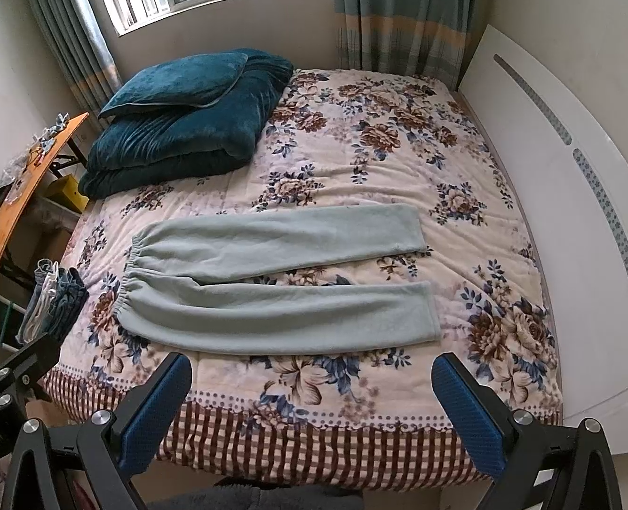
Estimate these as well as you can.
(1) Looking at this photo, is the bed at (360, 151) or point (362, 57) farther from where the picture was taken?
Solution: Point (362, 57).
(2) Report the depth value at point (118, 265).
Solution: 818 mm.
(3) What's the depth of point (342, 486) in this frame?
Solution: 502 mm.
